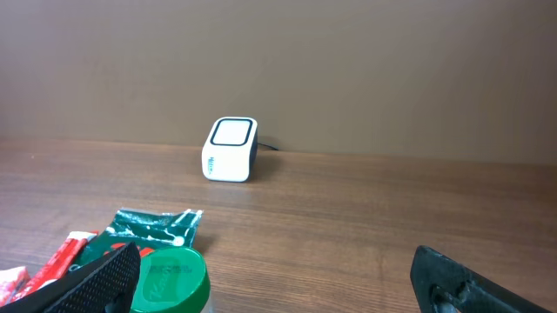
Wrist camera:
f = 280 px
Suppose someone nudged the green lid located at (172, 290) closer to the gripper. In the camera's view, would it shift left or right?
right
In a depth map from this camera where larger values mean farther, would the packet located at (157, 230) have a smaller value than the green lid located at (172, 290)?
no
If an editor dragged the two together until they overlapped, respecting occlusion by depth, which of the packet located at (157, 230) or the green lid located at (172, 290) would stay fully visible?
the green lid
For 'the gripper does not have the green lid located at (172, 290) on its ___ side' to be accurate in the camera view, which word goes in the blank, right or left?
right
